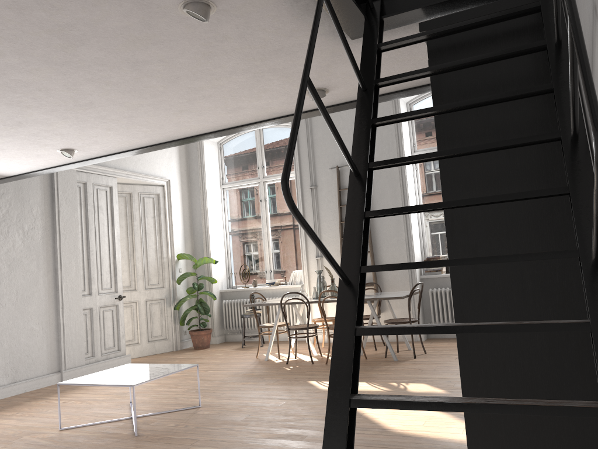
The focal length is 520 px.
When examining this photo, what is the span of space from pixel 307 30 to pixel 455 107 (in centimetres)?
104

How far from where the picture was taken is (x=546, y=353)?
2.31m

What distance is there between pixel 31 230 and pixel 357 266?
228 inches

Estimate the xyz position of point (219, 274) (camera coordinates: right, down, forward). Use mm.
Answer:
(-1460, 833, 9485)

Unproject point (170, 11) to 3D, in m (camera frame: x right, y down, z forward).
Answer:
(-0.62, -1.04, 2.47)

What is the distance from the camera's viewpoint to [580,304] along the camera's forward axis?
2263 mm

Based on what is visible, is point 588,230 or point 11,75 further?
point 11,75

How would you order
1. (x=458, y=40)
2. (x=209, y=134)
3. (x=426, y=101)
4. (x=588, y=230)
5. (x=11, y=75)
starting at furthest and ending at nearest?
(x=426, y=101)
(x=209, y=134)
(x=11, y=75)
(x=458, y=40)
(x=588, y=230)

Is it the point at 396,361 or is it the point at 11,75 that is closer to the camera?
the point at 11,75

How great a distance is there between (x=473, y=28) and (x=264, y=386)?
4157 mm

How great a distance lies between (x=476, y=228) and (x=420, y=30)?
3.37 feet

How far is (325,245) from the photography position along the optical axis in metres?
8.38

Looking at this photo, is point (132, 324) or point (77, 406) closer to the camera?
point (77, 406)

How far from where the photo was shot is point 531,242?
235cm

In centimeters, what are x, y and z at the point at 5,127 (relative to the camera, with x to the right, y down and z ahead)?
(-226, -78, 399)

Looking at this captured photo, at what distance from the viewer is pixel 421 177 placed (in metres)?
8.27

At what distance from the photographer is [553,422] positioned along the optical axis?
7.51ft

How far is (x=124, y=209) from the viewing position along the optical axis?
27.6 ft

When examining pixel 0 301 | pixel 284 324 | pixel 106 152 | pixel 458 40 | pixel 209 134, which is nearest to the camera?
pixel 458 40

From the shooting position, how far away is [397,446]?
336 centimetres

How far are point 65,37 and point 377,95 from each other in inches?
63.5

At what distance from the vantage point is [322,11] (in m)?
2.59

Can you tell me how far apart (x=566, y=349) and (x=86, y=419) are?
4.10 m
